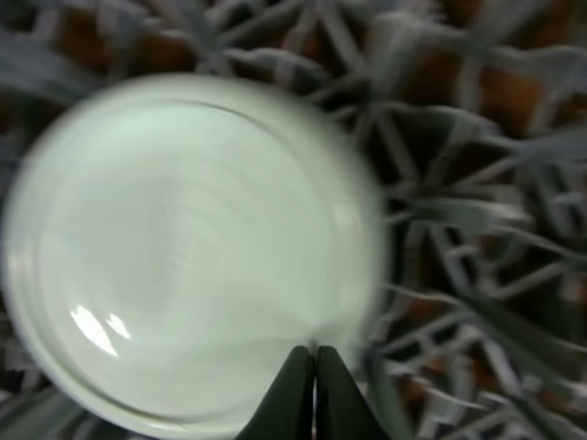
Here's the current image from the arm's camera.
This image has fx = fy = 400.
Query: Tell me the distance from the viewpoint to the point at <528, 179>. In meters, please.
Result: 0.168 meters
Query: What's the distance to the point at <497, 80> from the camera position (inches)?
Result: 6.5 inches
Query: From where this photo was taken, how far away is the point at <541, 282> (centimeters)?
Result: 17.0 centimeters
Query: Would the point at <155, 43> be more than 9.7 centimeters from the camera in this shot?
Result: yes
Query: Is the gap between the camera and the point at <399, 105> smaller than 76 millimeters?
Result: no
